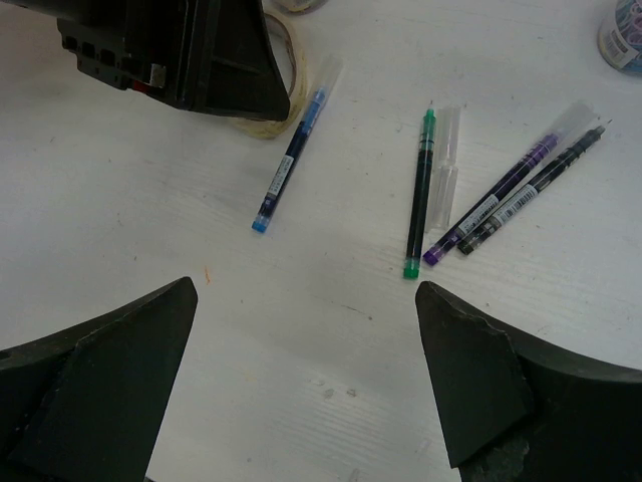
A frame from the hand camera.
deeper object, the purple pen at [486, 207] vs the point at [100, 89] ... The point at [100, 89]
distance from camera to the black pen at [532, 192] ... 9.5 inches
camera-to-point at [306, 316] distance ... 10.4 inches
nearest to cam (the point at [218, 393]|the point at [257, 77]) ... The point at [257, 77]
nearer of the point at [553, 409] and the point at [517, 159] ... The point at [553, 409]
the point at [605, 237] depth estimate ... 9.2 inches
